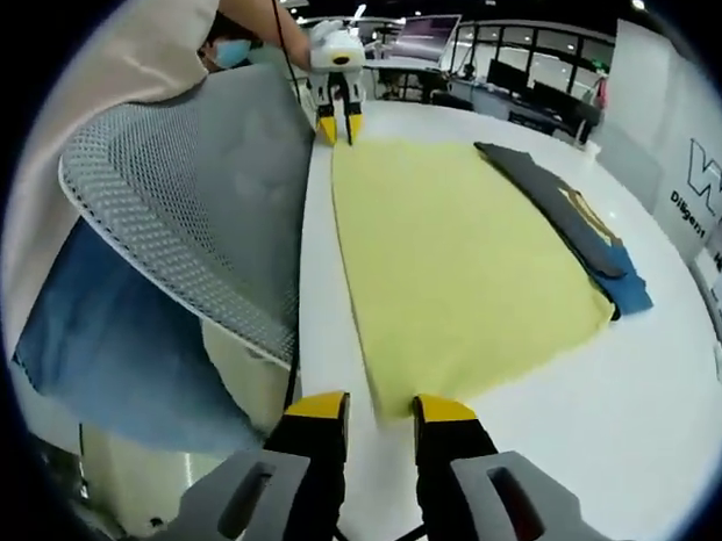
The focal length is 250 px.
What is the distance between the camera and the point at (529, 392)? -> About 11.5 centimeters
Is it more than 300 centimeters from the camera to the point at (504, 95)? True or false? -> False
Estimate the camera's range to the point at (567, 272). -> About 18.2 centimeters
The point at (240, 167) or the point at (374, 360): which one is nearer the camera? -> The point at (374, 360)
